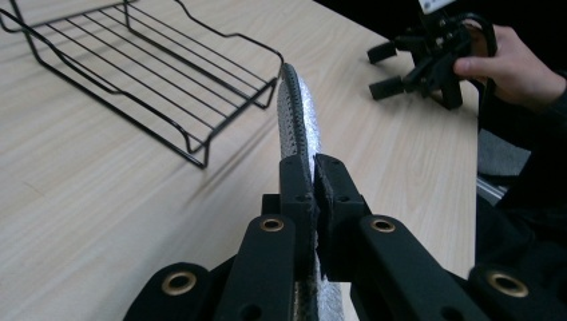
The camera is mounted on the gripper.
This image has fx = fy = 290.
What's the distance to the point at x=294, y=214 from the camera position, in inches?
around 3.1 inches
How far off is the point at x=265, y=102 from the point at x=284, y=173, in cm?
around 24.5 centimeters
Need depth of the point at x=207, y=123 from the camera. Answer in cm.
around 28.1 centimeters
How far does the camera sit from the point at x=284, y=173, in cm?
around 9.4 centimeters
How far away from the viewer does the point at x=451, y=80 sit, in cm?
around 39.1 centimeters
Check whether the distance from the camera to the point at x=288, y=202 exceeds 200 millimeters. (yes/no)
no
